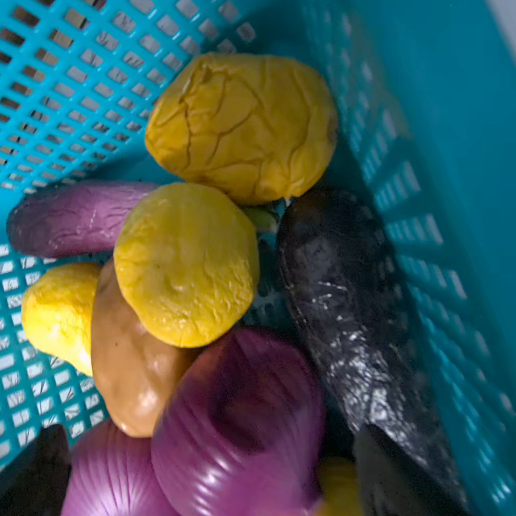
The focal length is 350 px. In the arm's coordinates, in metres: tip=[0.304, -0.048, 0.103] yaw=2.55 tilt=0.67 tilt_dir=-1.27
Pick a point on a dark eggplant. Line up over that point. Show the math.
Dark eggplant: at (343, 308)
Spot straight below the gripper: (255, 399)
Error right in the picture ≈ 0.023 m
Error up in the picture ≈ 0.028 m
Picture right, in the arm's axes = (cos(yaw), sin(yaw)) = (cos(2.55), sin(2.55)) = (-0.830, 0.558)
Picture up, in the arm's axes = (-sin(yaw), cos(yaw)) = (-0.558, -0.830)
Move = error right * picture right + error up * picture up = 0.023 * (-0.830, 0.558) + 0.028 * (-0.558, -0.830) = (-0.035, -0.010) m
Goal = tip + move = (0.304, -0.048) + (-0.035, -0.010) = (0.269, -0.058) m
Length of the move = sqrt((-0.035)^2 + (-0.010)^2) = 0.036 m
Lined up before moving (within 0.02 m)? 0.036 >= 0.02, so no
